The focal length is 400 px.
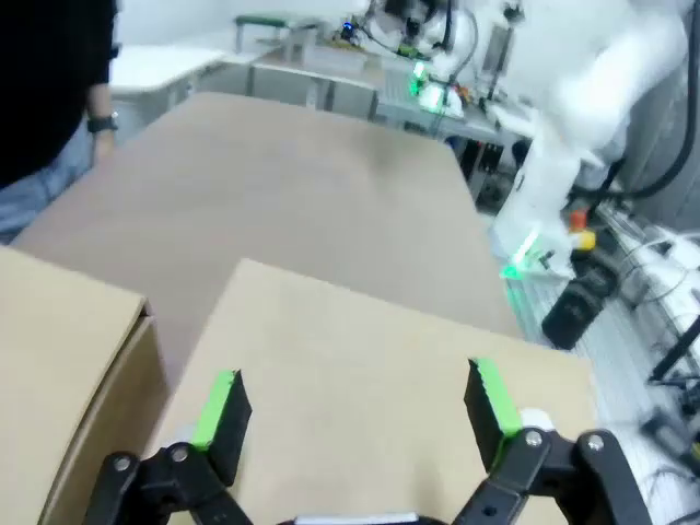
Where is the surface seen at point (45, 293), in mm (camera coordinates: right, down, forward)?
(-181, 15, 187)

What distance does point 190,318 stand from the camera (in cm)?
32.9

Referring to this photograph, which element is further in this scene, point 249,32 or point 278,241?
point 249,32

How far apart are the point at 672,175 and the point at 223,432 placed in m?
0.710

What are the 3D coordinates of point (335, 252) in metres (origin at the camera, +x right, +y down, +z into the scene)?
(-0.017, -0.019, 0.451)

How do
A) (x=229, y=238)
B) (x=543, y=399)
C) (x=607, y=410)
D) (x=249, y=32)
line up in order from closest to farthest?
(x=543, y=399), (x=229, y=238), (x=607, y=410), (x=249, y=32)

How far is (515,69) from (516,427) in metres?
3.376

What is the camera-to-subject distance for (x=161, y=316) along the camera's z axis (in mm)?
321

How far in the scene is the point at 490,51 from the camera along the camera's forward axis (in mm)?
1874

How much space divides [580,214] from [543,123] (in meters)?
0.297

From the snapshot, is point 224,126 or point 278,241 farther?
point 224,126

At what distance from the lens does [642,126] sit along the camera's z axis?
2.744 m

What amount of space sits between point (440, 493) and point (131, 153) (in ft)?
1.956

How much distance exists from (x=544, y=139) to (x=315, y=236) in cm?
49.1

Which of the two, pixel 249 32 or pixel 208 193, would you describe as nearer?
pixel 208 193

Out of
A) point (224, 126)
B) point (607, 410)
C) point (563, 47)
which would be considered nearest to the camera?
point (607, 410)

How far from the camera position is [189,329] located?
0.320m

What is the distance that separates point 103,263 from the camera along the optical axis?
0.349 m

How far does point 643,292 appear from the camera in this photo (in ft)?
2.422

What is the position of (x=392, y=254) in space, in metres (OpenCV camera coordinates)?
(0.051, -0.017, 0.474)

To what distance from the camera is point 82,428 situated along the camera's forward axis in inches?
6.02

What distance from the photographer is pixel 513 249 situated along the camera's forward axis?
0.773 m

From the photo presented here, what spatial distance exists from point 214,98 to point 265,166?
344 millimetres
